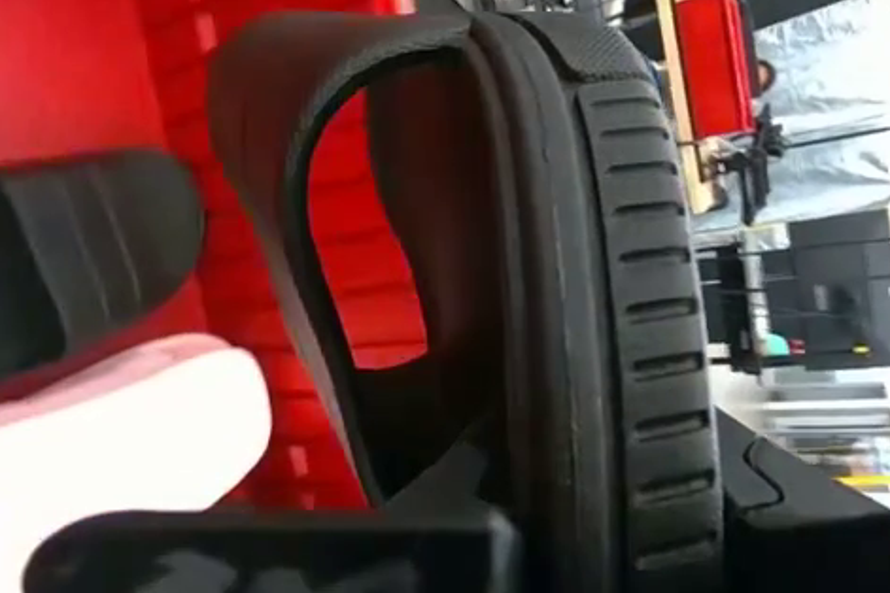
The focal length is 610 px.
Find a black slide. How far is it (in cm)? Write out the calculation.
Position in the image: (61, 240)
Endpoints: (33, 164), (69, 352)
Span in the image = sqrt((69 - 33)^2 + (352 - 164)^2) = 191 px
True span: about 10.1 cm
Distance from the camera = focal length * true span / span in the image = 610 * 10.1 / 191 = 32.3 cm
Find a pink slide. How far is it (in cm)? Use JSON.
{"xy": [140, 435], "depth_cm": 29.2}
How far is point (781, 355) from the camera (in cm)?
256.0
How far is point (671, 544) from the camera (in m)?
0.060
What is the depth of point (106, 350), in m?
0.365
